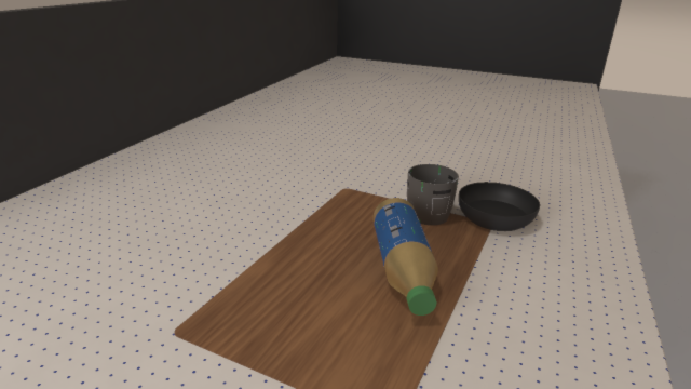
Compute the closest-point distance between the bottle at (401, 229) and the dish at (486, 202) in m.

0.09 m.

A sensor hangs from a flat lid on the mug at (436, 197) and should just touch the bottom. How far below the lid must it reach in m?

0.07 m.

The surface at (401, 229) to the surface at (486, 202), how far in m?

0.25 m.

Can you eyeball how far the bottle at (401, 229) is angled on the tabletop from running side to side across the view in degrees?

86 degrees.

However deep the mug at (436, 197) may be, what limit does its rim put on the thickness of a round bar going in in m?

0.07 m.

